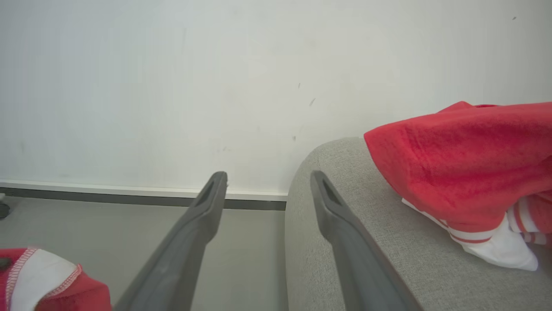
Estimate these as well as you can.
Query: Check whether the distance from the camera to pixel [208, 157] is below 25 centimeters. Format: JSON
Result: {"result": false}
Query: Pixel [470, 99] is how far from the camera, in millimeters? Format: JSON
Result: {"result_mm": 448}
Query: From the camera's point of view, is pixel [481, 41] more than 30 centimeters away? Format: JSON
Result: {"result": true}
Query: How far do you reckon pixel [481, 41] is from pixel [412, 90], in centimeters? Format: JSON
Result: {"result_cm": 14.4}
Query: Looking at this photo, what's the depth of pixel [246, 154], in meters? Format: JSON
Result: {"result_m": 0.545}
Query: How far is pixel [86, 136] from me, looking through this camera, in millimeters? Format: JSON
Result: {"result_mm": 530}
